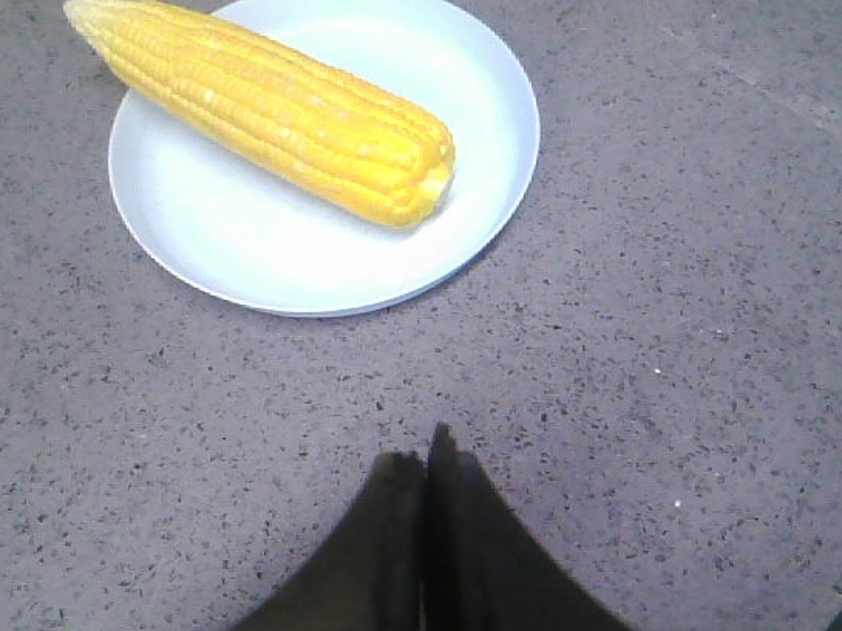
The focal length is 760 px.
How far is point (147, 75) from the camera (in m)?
0.313
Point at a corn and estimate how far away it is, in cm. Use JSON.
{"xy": [354, 144], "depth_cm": 29.0}
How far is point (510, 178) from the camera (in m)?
0.323
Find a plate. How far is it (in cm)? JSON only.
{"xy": [227, 226], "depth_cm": 32.5}
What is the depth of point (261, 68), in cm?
29.9
